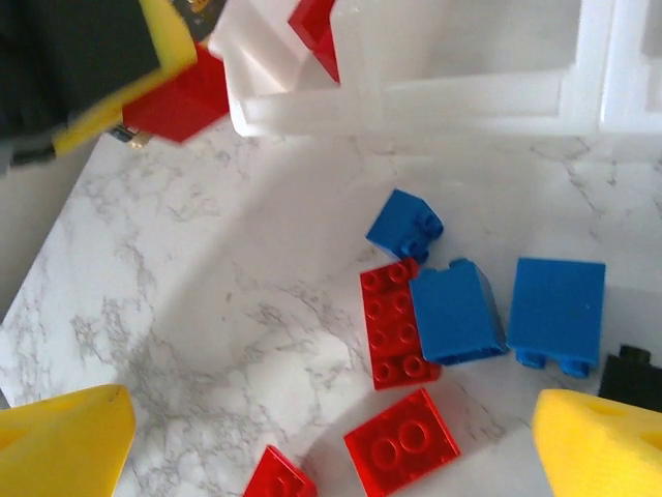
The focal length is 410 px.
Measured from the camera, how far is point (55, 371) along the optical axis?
403mm

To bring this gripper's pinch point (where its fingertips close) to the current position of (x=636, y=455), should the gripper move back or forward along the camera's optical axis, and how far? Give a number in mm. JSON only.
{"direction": "back", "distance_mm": 29}

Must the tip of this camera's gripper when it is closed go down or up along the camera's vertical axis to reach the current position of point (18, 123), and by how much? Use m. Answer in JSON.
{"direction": "up", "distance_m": 0.074}

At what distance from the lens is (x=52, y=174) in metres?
0.558

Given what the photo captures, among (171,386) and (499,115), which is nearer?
(499,115)

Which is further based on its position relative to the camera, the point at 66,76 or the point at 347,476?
the point at 347,476

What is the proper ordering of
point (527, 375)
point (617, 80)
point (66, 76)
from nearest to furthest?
point (66, 76), point (617, 80), point (527, 375)

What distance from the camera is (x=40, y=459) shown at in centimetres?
6.6

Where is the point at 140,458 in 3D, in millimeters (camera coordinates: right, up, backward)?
(-141, -153, -299)

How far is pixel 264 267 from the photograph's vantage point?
296 millimetres

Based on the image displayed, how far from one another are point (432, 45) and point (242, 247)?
0.650 ft

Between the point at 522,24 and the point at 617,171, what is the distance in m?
0.114

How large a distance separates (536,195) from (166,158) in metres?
0.359

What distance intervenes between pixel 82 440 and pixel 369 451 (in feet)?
0.469

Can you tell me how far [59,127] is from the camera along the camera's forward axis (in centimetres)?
12.8

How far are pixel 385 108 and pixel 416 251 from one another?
0.278 ft

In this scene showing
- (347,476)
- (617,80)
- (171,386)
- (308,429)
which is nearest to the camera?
(617,80)

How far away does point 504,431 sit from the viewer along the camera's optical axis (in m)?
0.182

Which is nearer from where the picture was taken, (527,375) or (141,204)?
(527,375)

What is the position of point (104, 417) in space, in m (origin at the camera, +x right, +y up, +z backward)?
(-0.047, -0.034, -0.083)

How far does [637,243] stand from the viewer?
0.178 m

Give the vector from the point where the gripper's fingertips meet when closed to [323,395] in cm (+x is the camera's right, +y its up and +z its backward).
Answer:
(-0.5, -4.7, -14.3)

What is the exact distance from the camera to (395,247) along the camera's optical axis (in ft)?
0.682

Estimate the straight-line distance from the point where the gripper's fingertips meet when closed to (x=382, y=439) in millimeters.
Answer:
110

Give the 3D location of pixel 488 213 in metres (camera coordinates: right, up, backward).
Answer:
(0.085, 0.021, -0.219)

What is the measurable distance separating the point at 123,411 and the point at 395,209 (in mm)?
159

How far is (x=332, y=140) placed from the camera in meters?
0.302
